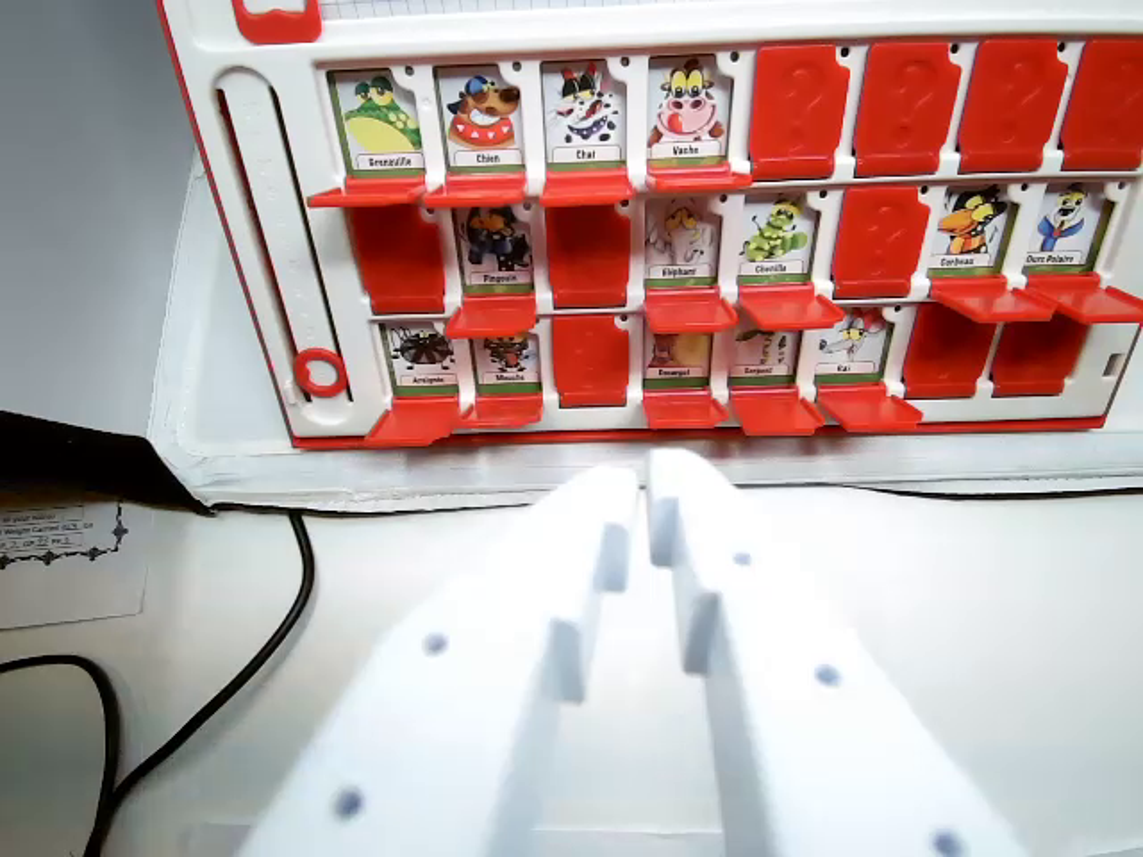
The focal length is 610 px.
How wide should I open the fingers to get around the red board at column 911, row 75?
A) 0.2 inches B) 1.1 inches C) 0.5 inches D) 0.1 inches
B
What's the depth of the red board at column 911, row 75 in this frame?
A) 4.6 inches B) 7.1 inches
B
